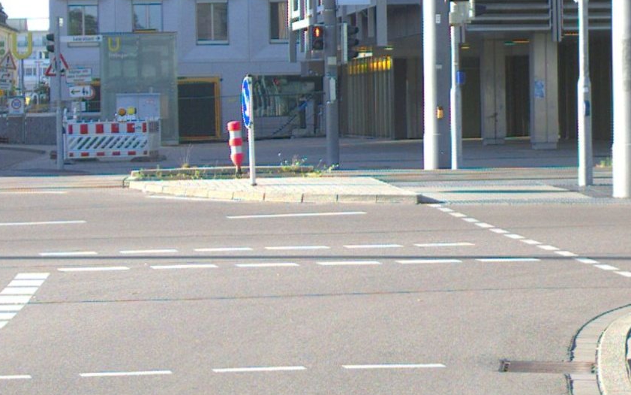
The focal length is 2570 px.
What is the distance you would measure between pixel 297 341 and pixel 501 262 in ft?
21.4

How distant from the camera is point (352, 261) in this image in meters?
21.2

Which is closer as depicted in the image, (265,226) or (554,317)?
(554,317)

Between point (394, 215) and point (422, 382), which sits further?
point (394, 215)

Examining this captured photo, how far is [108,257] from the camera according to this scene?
22090 mm

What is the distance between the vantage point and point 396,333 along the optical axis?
604 inches

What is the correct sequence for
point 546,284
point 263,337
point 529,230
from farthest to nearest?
point 529,230
point 546,284
point 263,337

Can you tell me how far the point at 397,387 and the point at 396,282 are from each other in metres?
6.59

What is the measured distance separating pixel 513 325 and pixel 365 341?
1331 millimetres

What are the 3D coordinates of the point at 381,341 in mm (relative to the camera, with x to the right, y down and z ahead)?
(383, 825, 14910)

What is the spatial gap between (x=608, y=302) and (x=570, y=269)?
3.11 meters

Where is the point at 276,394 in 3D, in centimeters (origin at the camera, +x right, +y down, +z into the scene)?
(-19, 94, 1241)

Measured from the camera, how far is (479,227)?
82.4 ft

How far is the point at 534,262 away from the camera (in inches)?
834

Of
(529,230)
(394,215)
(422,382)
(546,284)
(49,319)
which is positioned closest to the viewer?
(422,382)

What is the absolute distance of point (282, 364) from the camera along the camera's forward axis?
13667 millimetres

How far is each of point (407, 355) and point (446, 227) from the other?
10.9 m

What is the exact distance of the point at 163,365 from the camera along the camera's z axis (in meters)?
13.7

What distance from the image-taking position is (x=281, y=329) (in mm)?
15558

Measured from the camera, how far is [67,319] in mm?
16469

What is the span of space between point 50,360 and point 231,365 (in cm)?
106

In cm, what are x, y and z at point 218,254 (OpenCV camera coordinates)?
(-84, 49, 2215)

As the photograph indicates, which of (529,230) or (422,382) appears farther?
(529,230)
